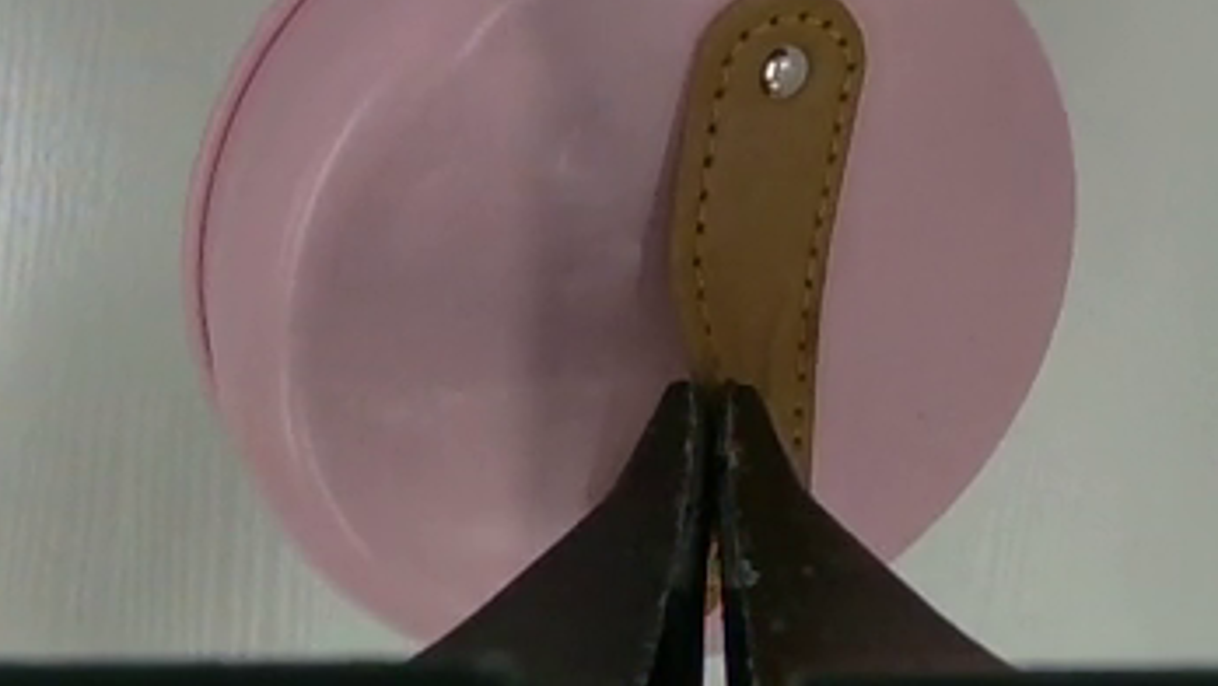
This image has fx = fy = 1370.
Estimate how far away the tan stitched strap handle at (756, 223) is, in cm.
15.9
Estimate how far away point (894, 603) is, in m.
0.09
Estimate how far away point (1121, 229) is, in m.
0.37
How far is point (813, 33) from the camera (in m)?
0.15
